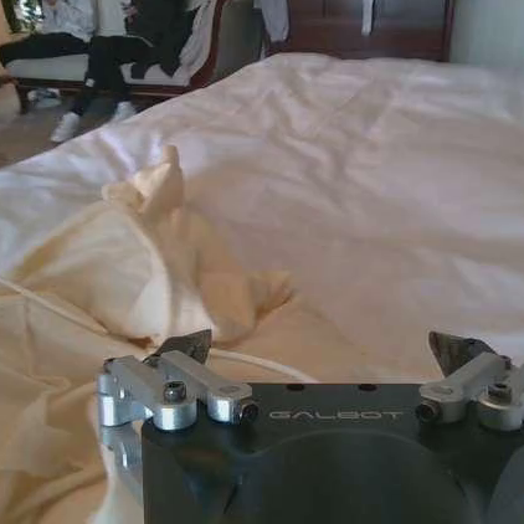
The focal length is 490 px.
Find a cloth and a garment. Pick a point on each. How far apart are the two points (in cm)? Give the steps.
Cloth: pixel (73, 14), depth ≈ 375.8 cm
Garment: pixel (41, 45), depth ≈ 356.4 cm
Offset in the image plane ≈ 35.0 cm
Depth offset = 375.8 - 356.4 = 19.4 cm
Total distance = √(offset in the image plane² + depth offset²) = √(35.0² + 19.4²) = 40.0 cm
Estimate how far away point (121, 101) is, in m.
3.295
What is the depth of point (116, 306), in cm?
33.6
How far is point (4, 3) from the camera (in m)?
4.868
